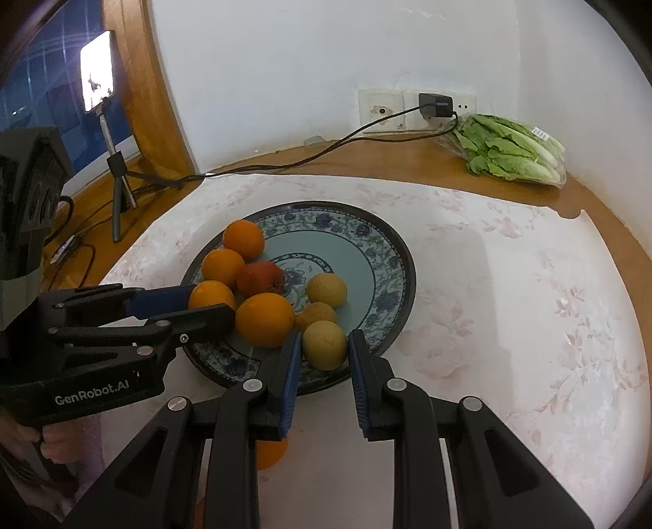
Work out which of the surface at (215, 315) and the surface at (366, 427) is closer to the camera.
It looks like the surface at (366, 427) is nearer.

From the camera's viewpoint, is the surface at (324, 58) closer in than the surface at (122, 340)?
No

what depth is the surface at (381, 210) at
Looks like 24.4 centimetres.

